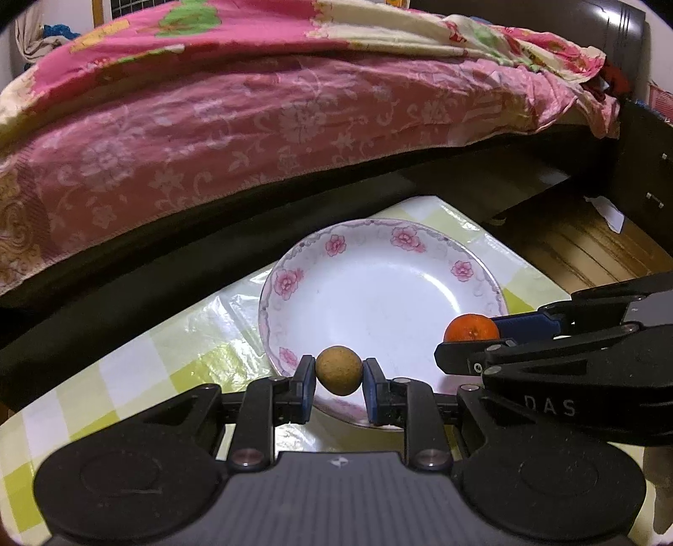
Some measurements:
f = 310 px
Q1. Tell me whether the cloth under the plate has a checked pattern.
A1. Yes, it's checked.

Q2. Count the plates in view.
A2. One

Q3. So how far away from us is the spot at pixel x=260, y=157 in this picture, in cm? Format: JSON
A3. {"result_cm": 23.9}

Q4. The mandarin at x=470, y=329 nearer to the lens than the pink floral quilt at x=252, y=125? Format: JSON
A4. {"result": true}

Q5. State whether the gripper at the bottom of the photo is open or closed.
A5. Closed on a small round object

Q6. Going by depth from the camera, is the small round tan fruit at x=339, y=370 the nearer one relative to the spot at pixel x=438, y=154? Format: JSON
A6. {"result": true}

